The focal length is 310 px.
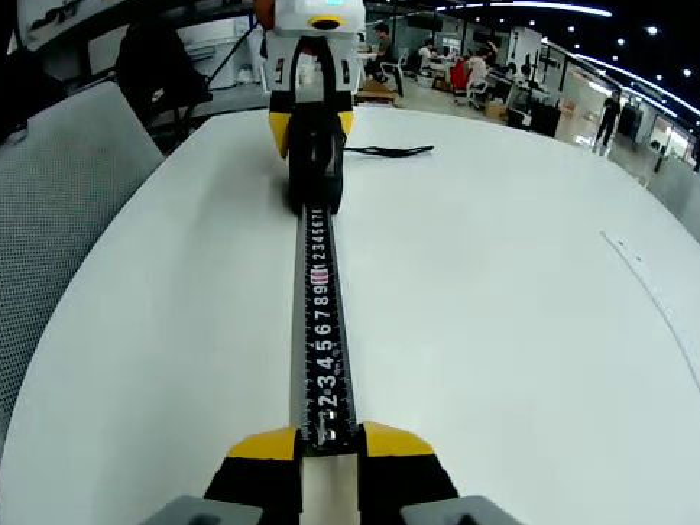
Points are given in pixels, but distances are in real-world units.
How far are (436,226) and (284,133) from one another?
175 mm

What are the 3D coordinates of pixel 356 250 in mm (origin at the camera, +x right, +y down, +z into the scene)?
(5, -9, 235)

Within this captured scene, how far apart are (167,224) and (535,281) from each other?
333 mm

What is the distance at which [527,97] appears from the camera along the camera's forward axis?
145.31 inches

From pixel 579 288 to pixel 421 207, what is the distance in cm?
17.3

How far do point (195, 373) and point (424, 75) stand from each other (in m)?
5.707

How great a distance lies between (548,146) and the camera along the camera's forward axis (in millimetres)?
580

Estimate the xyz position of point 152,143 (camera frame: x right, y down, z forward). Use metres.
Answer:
(-0.290, -0.183, 0.363)

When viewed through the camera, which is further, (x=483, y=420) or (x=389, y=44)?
(x=389, y=44)

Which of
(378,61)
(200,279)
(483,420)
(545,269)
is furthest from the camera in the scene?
(378,61)

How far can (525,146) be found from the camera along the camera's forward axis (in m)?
0.530

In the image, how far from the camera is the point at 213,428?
0.126m

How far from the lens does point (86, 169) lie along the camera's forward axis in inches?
9.69

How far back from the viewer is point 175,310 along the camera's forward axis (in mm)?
179

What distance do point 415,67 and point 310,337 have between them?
570.4cm

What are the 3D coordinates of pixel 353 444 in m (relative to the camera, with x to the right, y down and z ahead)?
(0.002, 0.075, 0.111)

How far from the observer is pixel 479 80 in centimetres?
397.0

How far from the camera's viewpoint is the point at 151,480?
0.319ft

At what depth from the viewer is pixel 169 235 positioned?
9.42 inches

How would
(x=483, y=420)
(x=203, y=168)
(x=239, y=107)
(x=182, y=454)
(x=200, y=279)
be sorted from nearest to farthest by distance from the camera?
(x=182, y=454), (x=483, y=420), (x=200, y=279), (x=203, y=168), (x=239, y=107)

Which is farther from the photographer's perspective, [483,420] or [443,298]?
[443,298]

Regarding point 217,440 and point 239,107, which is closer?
point 217,440

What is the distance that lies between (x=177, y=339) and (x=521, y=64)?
6098mm
